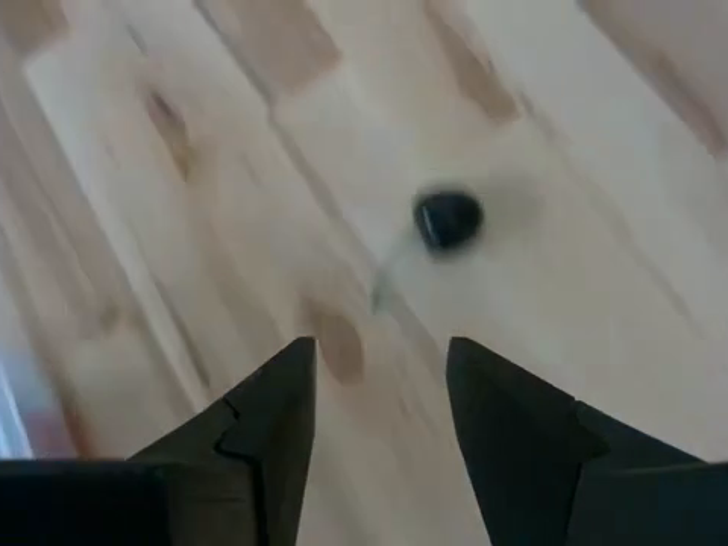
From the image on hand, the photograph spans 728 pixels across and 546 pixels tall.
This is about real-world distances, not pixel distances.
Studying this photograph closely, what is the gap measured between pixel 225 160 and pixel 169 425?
0.117 m

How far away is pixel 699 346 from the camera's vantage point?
178 millimetres

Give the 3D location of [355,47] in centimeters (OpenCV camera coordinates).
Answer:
(-0.4, -10.0, 21.8)

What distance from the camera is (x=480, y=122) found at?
204 mm

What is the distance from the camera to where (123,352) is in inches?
8.26

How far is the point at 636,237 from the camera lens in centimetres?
18.7

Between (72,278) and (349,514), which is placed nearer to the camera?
(349,514)

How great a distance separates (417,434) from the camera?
0.613ft

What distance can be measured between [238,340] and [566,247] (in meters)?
0.136

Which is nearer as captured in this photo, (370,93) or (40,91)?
(370,93)

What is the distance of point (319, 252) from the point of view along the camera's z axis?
0.204m

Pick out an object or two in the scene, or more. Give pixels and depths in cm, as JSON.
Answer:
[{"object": "dark berry", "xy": [446, 217], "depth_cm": 19.1}]

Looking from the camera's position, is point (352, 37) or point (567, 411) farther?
point (352, 37)

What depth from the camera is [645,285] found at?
184mm

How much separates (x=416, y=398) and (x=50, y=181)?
199 mm

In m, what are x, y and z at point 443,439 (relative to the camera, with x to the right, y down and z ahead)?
(0.030, 0.063, 0.185)

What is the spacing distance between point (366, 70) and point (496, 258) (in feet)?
0.327

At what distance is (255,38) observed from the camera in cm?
22.6
